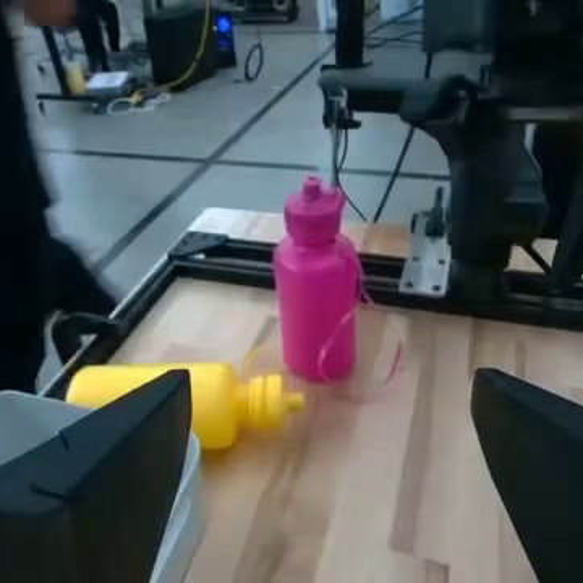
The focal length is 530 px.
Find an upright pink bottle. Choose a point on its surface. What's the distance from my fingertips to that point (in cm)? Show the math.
Where the fingertips would meet: pixel (337, 388), depth ~ 11.0 cm
Upright pink bottle: pixel (316, 282), depth ~ 43.6 cm
Forward = object depth - fingertip depth = 43.6 - 11.0 = 32.6 cm
Right of the fingertips ~ 1.3 cm
Down from the fingertips ~ -3.1 cm
Total distance = sqrt(forward**2 + right**2 + down**2) = sqrt(32.6**2 + 1.3**2 + (-3.1)**2) = 32.8 cm
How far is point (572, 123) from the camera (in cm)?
24.6
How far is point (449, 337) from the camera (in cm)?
54.6
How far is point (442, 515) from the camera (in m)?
0.392
